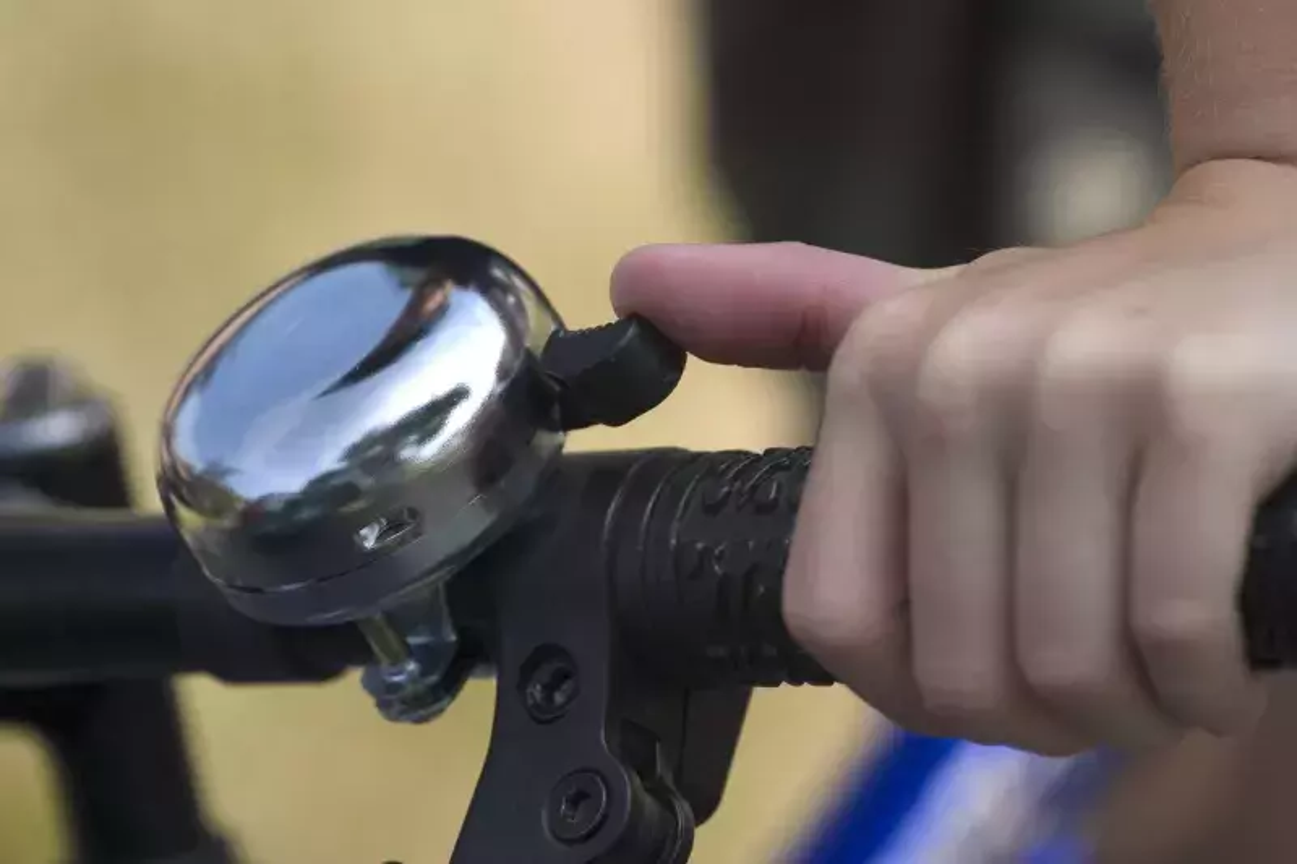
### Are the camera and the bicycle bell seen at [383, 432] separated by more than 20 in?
no

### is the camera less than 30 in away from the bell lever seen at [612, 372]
yes

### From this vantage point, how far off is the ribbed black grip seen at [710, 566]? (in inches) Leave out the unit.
12.0

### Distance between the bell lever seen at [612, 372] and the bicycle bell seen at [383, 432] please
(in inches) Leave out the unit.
1.5

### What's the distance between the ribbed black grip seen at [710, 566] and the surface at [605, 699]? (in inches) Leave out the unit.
0.9

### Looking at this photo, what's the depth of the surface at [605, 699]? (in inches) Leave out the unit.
12.0

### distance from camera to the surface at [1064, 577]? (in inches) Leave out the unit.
10.7

